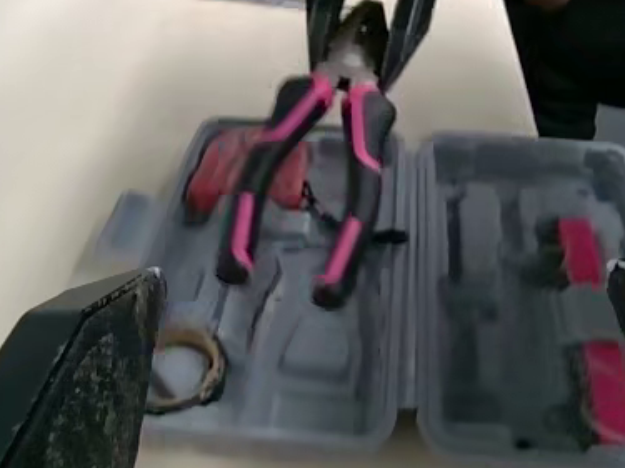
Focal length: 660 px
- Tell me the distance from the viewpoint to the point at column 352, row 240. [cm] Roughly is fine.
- about 26 cm
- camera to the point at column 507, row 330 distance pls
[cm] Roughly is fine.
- about 28 cm
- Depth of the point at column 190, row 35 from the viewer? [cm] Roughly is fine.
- about 47 cm
